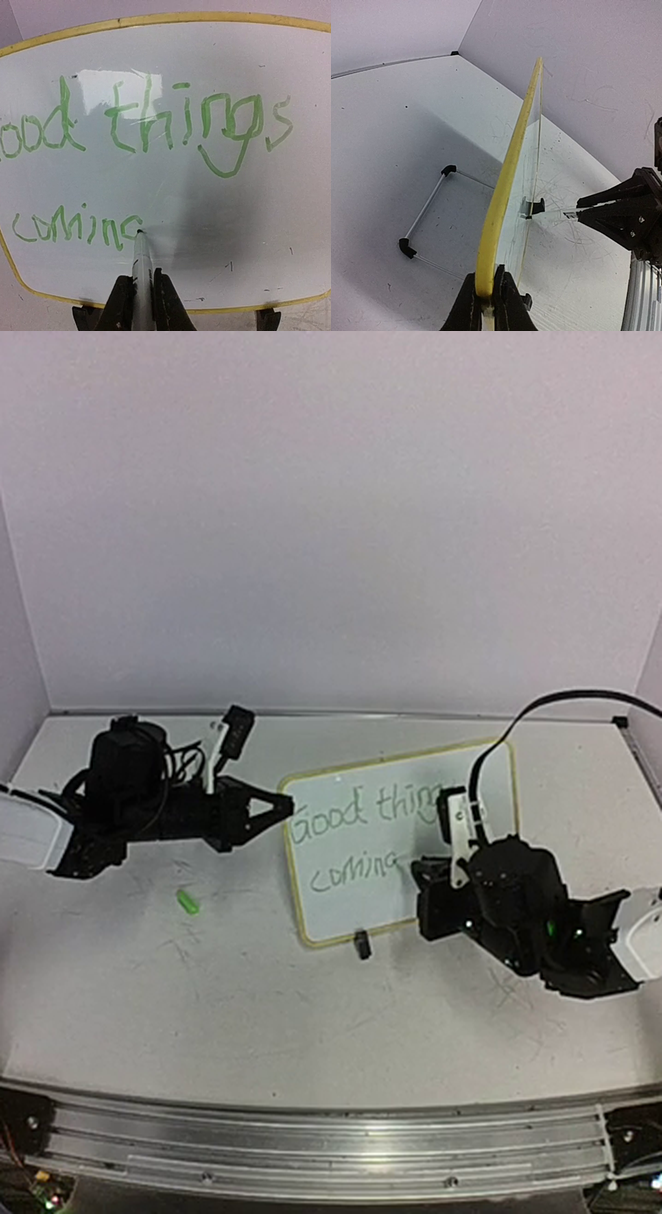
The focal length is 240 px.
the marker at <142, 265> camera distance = 102 millimetres
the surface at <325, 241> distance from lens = 137 millimetres
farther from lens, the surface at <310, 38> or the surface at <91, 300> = the surface at <91, 300>
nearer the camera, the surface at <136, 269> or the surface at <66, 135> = the surface at <136, 269>
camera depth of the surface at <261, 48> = 107 millimetres
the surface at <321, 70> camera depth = 107 millimetres
